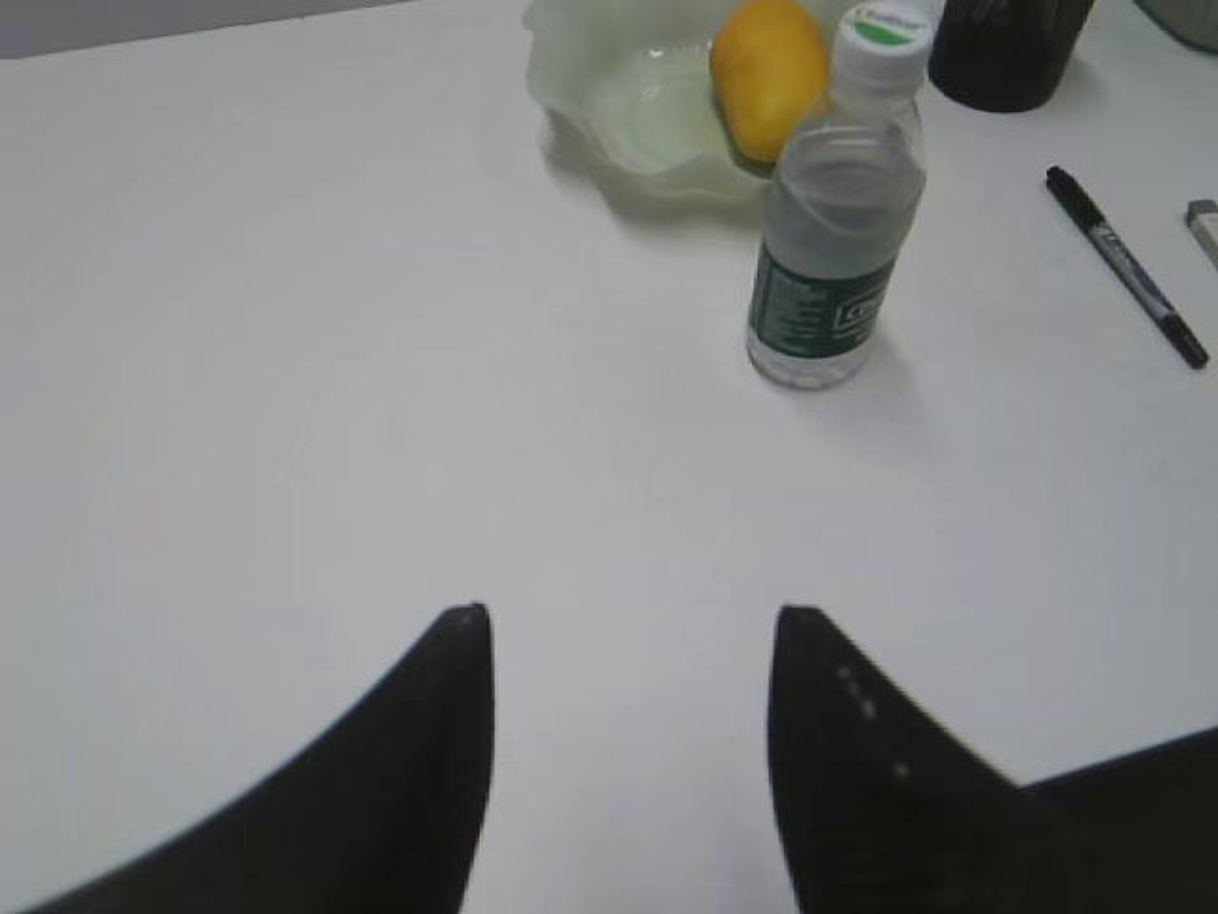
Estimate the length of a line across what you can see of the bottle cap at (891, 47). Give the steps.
Real span ≈ 3.0 cm
Endpoints: (837, 39), (929, 54)
Span in the image = √((929 - 837)² + (54 - 39)²) = 93 px
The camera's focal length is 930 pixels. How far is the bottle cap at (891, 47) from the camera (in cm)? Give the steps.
Depth = focal length · real span / span in the image = 930 · 3.0 / 93 = 30.0 cm
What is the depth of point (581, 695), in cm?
35.3
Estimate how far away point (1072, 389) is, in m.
0.438
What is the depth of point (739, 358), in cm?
44.8
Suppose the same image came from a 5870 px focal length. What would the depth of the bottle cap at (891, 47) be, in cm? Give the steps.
Depth = focal length · real span / span in the image = 5870 · 3.0 / 93 = 189.4 cm
